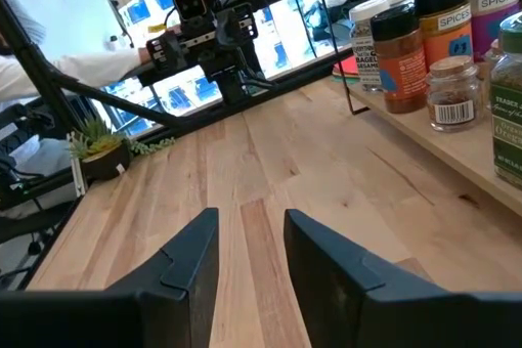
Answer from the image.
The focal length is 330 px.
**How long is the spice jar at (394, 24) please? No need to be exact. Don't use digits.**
four inches

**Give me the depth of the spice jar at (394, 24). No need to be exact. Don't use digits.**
thirteen inches

